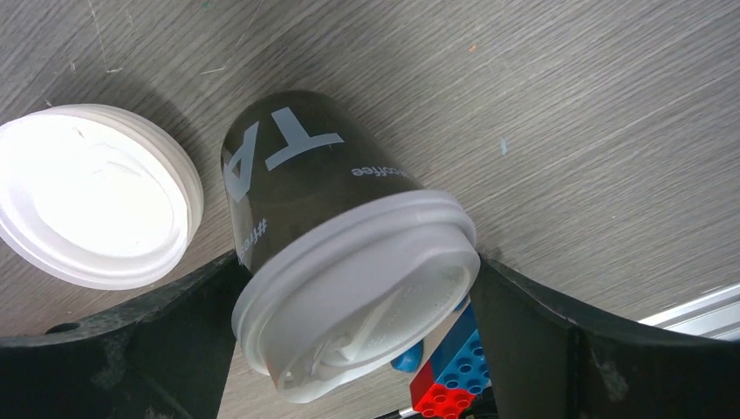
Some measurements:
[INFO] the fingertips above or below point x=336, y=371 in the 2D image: above
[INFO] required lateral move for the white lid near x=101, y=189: left
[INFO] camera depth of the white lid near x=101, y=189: 7 inches
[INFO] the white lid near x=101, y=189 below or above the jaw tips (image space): above
